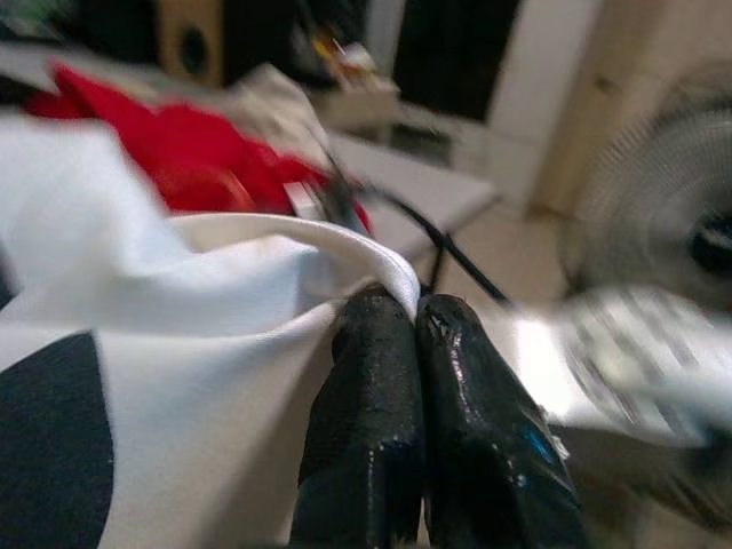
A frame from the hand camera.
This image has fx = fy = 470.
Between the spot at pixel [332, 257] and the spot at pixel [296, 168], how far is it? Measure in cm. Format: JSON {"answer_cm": 42.0}
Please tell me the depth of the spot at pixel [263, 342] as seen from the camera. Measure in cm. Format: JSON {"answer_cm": 8.9}
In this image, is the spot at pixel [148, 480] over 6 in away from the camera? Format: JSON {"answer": false}
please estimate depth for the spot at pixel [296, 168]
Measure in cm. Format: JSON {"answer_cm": 50.2}
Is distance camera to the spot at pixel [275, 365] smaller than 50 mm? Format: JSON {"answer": false}
